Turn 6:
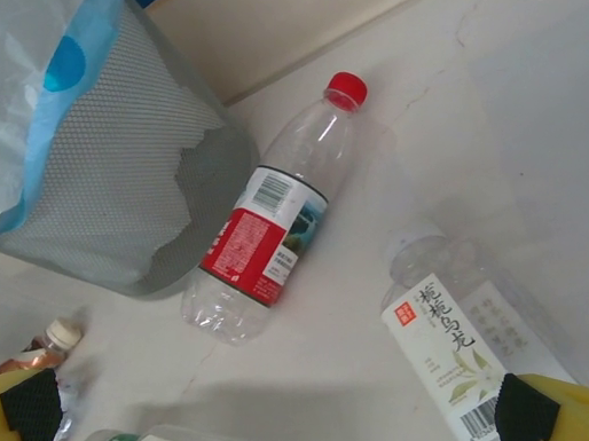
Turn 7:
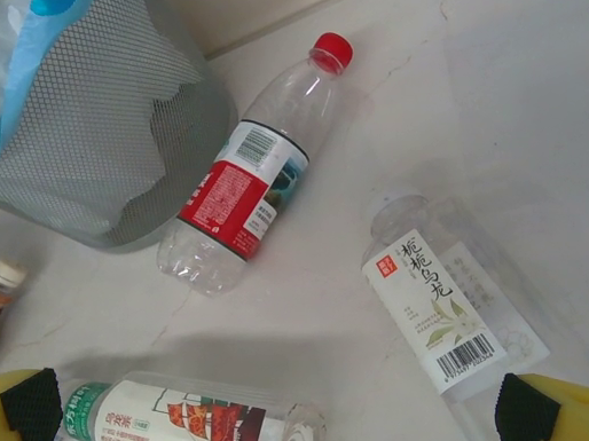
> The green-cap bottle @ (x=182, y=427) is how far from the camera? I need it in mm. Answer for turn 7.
236mm
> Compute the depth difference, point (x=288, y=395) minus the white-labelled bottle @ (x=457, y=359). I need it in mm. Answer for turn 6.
90mm
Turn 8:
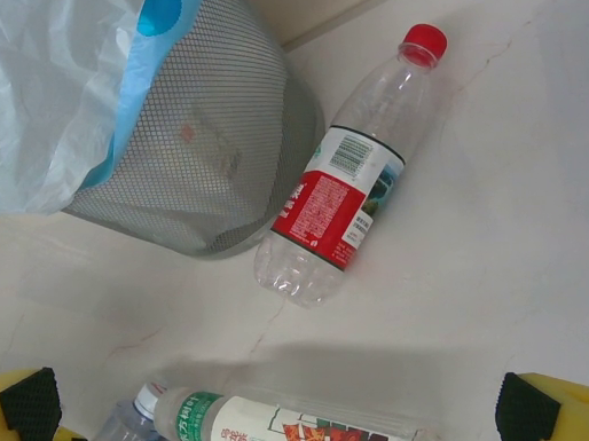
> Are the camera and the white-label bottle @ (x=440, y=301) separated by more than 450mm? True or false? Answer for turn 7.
false
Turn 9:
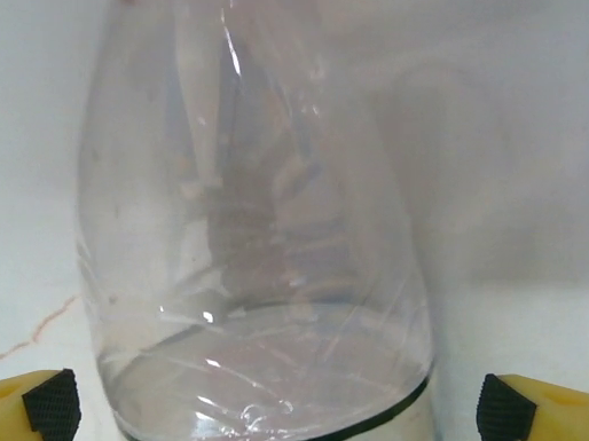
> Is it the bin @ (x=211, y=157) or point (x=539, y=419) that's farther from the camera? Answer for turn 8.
the bin @ (x=211, y=157)
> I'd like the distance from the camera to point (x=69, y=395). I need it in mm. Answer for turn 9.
89mm
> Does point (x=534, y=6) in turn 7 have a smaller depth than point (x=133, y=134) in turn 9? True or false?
false
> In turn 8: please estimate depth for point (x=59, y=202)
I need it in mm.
259mm
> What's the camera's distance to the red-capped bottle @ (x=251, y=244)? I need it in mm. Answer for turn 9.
118mm
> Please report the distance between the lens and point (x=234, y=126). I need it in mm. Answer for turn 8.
318mm
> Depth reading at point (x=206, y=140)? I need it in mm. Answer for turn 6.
367mm
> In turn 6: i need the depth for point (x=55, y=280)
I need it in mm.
544mm
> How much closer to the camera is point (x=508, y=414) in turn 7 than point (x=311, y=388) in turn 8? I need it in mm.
232mm
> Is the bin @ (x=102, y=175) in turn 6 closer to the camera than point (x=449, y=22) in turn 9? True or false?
false
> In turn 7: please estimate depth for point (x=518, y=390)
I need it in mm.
88mm
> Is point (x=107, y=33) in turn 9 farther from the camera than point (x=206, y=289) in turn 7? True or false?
false
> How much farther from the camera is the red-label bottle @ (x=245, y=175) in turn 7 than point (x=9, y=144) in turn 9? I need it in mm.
189mm
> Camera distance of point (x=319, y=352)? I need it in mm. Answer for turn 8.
333mm
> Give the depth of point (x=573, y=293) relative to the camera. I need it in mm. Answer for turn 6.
245mm
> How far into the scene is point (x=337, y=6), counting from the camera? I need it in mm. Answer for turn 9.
108mm
